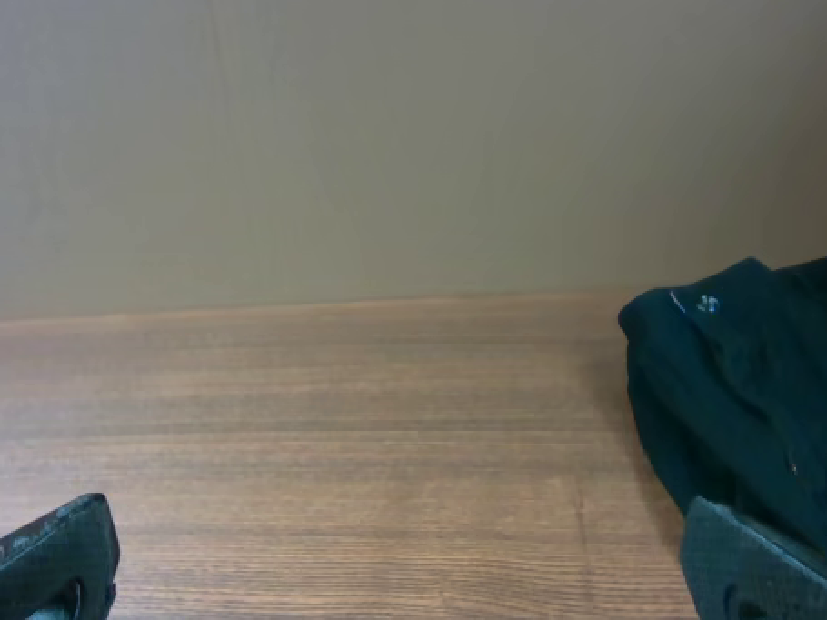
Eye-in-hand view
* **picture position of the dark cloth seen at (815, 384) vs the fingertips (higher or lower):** higher
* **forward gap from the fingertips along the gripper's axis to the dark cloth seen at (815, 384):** 21.8 cm
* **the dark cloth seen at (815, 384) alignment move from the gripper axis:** 23.0 cm right, 10.8 cm down
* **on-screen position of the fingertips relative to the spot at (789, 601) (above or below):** above
